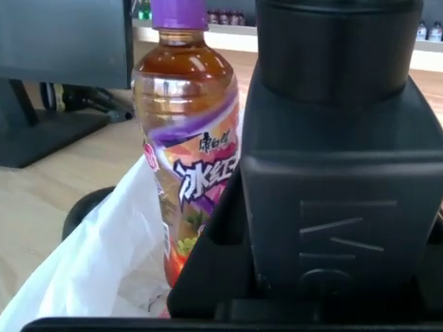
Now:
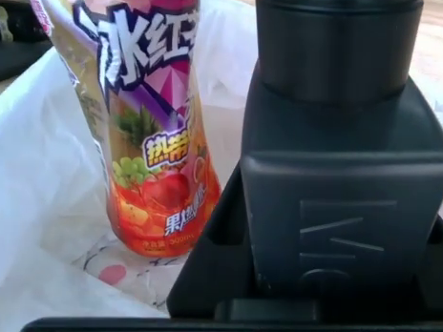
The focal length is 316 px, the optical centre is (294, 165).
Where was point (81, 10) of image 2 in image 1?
[178, 164]
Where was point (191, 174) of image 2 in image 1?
hidden
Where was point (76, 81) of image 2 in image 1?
[161, 191]
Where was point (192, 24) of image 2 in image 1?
[235, 159]
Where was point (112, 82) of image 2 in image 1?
[187, 197]
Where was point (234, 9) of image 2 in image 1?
hidden
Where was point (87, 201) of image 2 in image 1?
[148, 260]
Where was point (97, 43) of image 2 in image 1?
[182, 178]
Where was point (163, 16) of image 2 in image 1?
[220, 161]
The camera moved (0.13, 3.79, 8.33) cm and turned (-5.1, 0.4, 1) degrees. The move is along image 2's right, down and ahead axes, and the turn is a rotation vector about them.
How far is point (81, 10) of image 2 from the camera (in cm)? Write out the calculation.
In image 1: (178, 164)
Lens distortion: small
With the camera's turn undone = (178, 164) rotated by (5.1, -0.4, -1) degrees = (175, 138)
Disparity in y = 138 − 10 = 128 px
Pixels from centre = 138 − 165 = -27 px
Depth = (focal length × move down − pixels from centre × move ahead) / disparity = (316 × 3.79 − (-27) × 8.33) / 128 = (1197.64 − (-224.91)) / 128 = 1422.55 / 128 = 11.1 cm
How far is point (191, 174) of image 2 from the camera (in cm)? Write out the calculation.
In image 1: hidden, so can't triangulate
Depth by eye ≈ 16.9 cm
